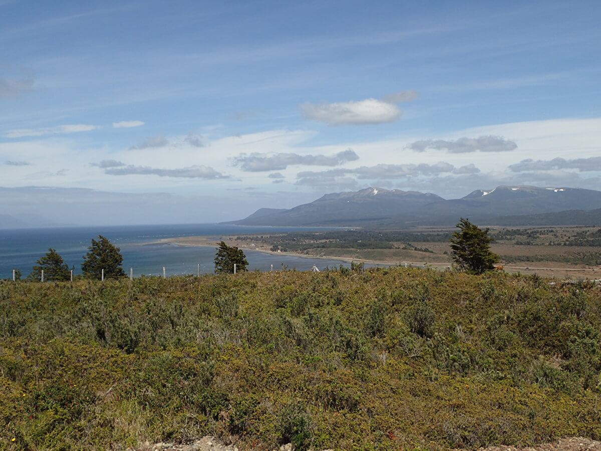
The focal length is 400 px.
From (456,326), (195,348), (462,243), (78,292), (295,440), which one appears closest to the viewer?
(295,440)

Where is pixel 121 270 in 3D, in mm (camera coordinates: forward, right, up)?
(46406, -20590, -5227)

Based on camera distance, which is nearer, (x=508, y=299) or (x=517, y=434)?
(x=517, y=434)

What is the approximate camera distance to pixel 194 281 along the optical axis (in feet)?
66.9

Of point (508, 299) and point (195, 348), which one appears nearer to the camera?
point (195, 348)

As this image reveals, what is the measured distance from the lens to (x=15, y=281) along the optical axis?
78.8 ft

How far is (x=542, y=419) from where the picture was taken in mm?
6680

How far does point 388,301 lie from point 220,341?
7195mm

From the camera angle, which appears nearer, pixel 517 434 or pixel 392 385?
pixel 517 434

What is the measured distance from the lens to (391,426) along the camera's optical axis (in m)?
6.13

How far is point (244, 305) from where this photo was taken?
15461mm

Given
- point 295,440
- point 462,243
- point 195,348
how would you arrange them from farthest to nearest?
point 462,243 → point 195,348 → point 295,440

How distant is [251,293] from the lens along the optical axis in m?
17.3

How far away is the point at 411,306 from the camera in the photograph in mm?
14445

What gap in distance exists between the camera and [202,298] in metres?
17.1

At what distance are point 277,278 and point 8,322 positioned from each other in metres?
10.7

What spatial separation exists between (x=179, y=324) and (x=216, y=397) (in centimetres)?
663

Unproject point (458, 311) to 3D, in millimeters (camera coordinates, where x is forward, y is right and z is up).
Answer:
(14344, 5614, -3079)

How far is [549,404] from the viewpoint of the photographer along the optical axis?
732 centimetres

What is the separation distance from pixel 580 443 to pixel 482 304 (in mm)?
8570

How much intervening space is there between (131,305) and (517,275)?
1706 cm

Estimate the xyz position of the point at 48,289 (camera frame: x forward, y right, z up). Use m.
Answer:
(20.25, -12.66, -3.21)

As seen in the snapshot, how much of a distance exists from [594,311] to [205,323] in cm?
1316
